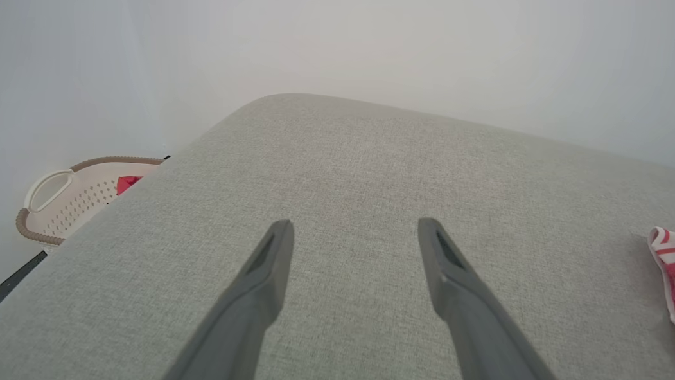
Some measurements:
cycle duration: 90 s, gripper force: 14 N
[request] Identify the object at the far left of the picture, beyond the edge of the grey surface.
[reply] It is a cream-coloured basket with a brown rim and small holes in its side.
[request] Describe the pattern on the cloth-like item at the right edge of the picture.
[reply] It has red or pinkish-red and white stripes.
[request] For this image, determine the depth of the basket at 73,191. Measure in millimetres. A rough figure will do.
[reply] Around 686 millimeters.
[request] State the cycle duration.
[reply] The cycle duration is 90 s.
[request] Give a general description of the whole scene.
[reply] Two dark gripper fingers reach over a wide, grey, fabric-like surface in front of a pale wall. A light-coloured basket with something red inside sits beyond the surface on the left, and a red and white item is partly visible at the right edge.
